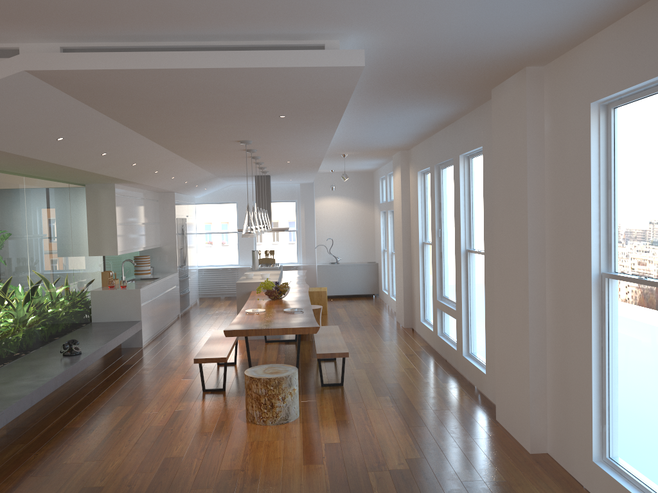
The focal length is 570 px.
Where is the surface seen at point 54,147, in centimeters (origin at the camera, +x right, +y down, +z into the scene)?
(-222, -80, 462)

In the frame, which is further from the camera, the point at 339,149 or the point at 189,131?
the point at 339,149

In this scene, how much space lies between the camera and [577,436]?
11.8ft

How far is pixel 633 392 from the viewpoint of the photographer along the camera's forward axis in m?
3.11

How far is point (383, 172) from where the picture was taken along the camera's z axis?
36.6ft

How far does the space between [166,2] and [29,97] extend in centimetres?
132

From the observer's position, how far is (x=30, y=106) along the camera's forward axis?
3.54m

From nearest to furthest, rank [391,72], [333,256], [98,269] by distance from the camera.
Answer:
[391,72] < [98,269] < [333,256]

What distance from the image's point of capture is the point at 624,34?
116 inches

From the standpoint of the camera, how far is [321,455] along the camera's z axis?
4103 mm

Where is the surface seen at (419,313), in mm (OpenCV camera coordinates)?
(1302, 962, 8161)

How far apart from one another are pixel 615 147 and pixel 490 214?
183cm

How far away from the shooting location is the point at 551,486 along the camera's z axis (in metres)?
3.54

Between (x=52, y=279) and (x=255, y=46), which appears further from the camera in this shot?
(x=52, y=279)

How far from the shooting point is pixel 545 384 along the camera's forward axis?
13.2ft

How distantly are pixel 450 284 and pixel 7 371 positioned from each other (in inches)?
186

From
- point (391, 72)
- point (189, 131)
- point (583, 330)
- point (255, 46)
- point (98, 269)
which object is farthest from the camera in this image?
point (98, 269)

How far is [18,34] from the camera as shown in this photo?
298 centimetres

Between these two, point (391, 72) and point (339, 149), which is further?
point (339, 149)

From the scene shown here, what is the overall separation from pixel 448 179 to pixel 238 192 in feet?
23.3

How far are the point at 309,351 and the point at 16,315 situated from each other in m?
3.38

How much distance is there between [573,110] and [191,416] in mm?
3872

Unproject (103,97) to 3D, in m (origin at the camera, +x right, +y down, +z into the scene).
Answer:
(-1.46, -0.96, 3.69)
